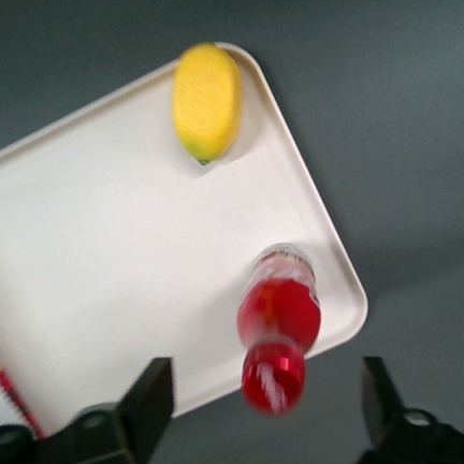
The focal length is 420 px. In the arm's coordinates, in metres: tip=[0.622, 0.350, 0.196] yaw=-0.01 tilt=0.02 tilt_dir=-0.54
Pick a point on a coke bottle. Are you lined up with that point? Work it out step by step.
Coke bottle: pixel (279, 328)
Where the gripper would land: (266, 333)
Error right in the picture ≈ 0.006 m
Error up in the picture ≈ -0.005 m
Picture right, in the arm's axes = (cos(yaw), sin(yaw)) = (cos(-0.01), sin(-0.01)) = (1.000, -0.010)
Picture up, in the arm's axes = (-sin(yaw), cos(yaw)) = (0.010, 1.000)
Move = error right × picture right + error up × picture up = 0.006 × (1.000, -0.010) + (-0.005) × (0.010, 1.000) = (0.006, -0.005) m
Goal = tip + move = (0.622, 0.350) + (0.006, -0.005) = (0.628, 0.345) m
Distance to move = √(0.006² + (-0.005)²) = 0.008 m
Lined up (within 0.02 m)? 0.008 < 0.02, so yes
